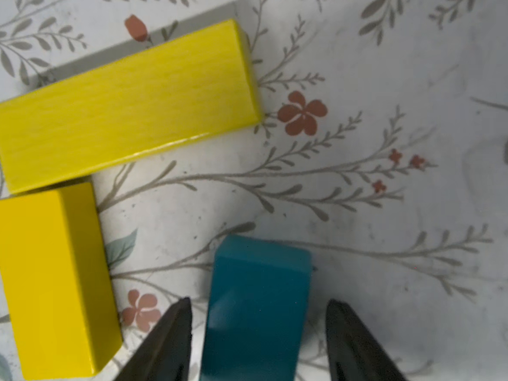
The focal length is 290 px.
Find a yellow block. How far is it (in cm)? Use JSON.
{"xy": [45, 227], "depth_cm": 9.6}
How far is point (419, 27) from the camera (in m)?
0.088
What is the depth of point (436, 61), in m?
0.088
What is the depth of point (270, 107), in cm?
9.7
